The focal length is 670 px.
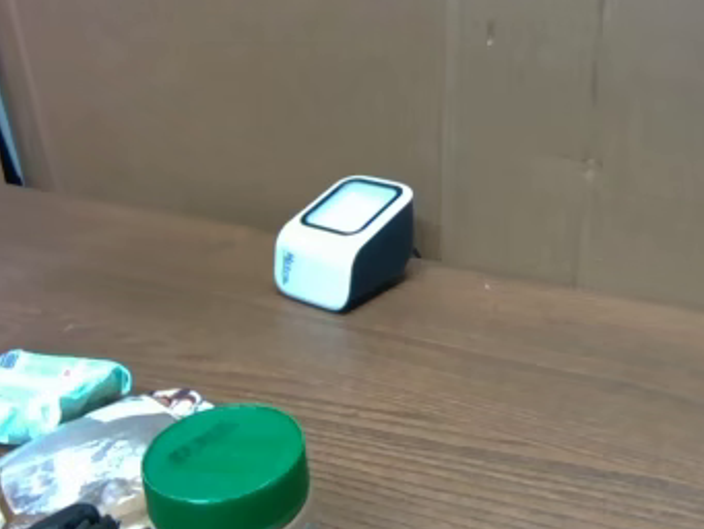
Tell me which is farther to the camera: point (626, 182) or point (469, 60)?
point (469, 60)

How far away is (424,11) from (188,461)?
1.587 ft

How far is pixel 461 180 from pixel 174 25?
0.39m

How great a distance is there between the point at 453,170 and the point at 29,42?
64.7 cm

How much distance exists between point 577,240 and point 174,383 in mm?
370

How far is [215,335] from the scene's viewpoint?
22.34 inches

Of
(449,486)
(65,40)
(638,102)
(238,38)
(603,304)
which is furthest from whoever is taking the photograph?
(65,40)

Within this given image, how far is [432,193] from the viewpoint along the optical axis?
0.68m

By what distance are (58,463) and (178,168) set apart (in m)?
0.58

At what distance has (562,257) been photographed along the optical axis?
0.62 meters

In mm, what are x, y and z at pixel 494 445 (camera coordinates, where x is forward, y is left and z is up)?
(407, -90, -113)

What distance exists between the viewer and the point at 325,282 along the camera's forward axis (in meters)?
0.59

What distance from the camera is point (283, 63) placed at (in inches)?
29.17

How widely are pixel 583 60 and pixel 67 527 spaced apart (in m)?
0.56

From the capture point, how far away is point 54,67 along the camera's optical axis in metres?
0.97

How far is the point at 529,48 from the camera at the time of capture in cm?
58.0

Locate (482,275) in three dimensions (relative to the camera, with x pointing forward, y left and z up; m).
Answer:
(0.656, -0.131, -0.011)

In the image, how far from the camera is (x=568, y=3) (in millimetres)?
550

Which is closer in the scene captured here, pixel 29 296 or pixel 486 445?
pixel 486 445

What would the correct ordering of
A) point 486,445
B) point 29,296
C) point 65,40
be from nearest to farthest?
1. point 486,445
2. point 29,296
3. point 65,40

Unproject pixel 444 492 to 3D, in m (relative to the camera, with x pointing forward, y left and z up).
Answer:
(0.371, -0.053, -0.129)

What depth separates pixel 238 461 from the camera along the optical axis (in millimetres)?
279

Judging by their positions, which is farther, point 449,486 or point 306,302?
point 306,302
